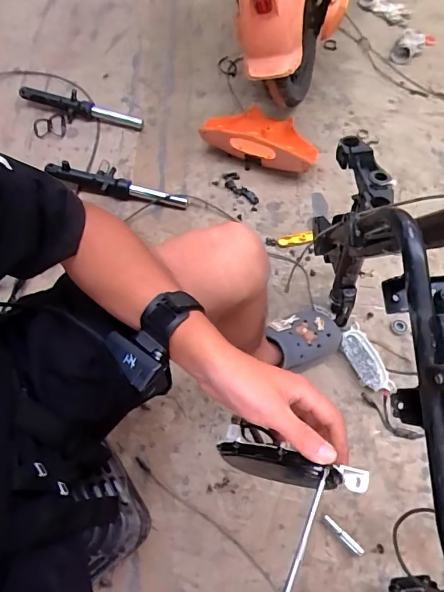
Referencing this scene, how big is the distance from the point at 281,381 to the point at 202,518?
1.683 feet

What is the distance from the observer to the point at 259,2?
83.1cm

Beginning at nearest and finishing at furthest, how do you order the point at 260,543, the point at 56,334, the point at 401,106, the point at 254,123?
the point at 56,334 < the point at 260,543 < the point at 254,123 < the point at 401,106

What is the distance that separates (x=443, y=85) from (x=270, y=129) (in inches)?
20.71

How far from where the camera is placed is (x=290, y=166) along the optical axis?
3.361 feet

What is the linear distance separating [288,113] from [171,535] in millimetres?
1025

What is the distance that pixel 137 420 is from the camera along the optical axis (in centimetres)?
82.2

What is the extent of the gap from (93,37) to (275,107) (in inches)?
24.86

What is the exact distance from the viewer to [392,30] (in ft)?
4.069

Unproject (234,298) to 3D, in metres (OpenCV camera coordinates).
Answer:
(0.014, 0.002, 0.467)

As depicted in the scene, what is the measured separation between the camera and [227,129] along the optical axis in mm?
1023

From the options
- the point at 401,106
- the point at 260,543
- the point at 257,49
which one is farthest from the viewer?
the point at 401,106

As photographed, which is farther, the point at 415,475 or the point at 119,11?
the point at 119,11

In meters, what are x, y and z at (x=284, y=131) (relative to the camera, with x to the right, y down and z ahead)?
(0.157, -0.414, 1.077)

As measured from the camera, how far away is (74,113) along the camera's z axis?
1115 mm

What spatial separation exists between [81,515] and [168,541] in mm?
279

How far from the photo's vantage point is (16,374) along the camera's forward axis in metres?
0.462

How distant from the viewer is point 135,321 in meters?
0.415

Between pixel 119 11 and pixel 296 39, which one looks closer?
pixel 296 39

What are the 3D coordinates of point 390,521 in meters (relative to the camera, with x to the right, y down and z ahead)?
(0.296, 0.398, 0.751)

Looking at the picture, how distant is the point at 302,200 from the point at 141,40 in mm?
704

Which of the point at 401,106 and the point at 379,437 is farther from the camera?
the point at 401,106

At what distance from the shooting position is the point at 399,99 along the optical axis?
117.1cm
